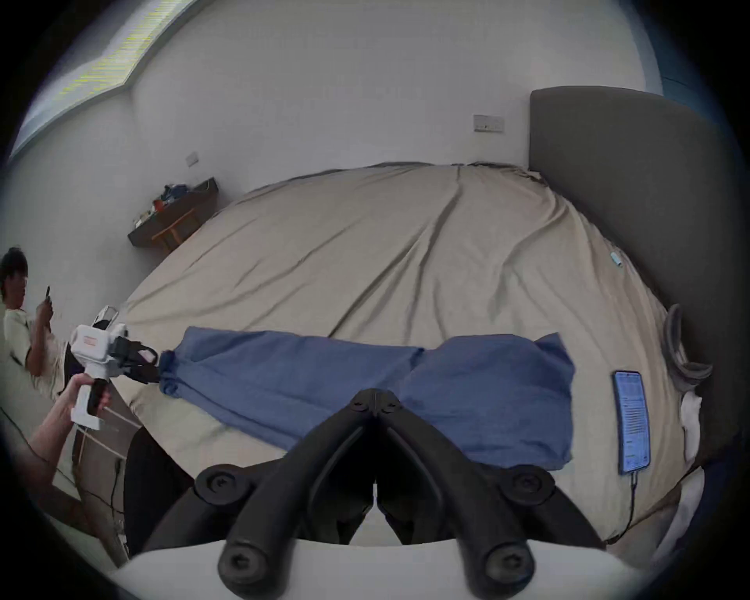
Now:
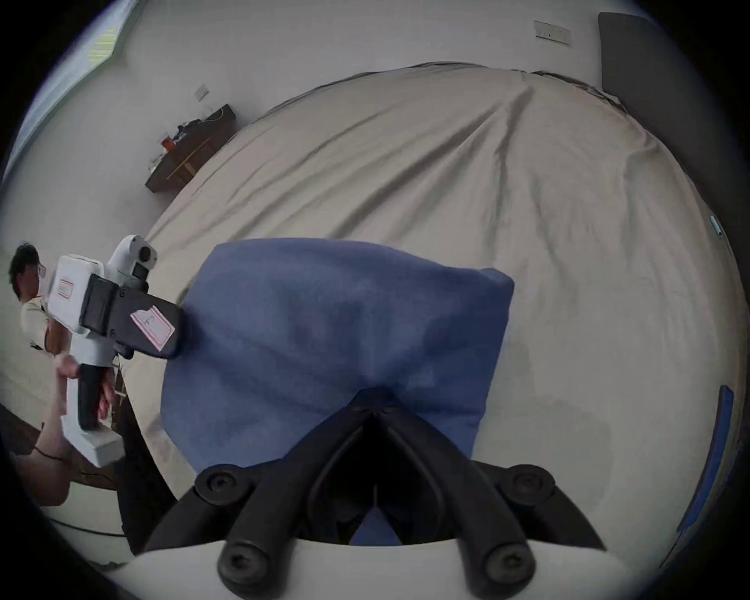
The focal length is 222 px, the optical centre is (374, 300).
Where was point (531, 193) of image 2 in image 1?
[433, 293]
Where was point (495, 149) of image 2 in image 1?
[419, 263]
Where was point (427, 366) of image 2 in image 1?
[378, 375]
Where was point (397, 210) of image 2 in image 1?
[361, 309]
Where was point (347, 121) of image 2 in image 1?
[324, 232]
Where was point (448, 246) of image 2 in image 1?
[386, 327]
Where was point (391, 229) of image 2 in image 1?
[358, 320]
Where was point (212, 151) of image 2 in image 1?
[195, 221]
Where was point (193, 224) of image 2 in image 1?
[203, 298]
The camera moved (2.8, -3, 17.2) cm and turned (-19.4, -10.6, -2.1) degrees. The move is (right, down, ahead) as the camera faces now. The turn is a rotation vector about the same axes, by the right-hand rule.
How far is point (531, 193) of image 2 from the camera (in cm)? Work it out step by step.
Match in image 1: (433, 293)
Lens distortion: too large to triangulate
Estimated depth ≈ 15.4 cm
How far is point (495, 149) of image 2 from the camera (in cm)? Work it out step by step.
Match in image 1: (419, 263)
Lens distortion: too large to triangulate
Estimated depth ≈ 19.0 cm
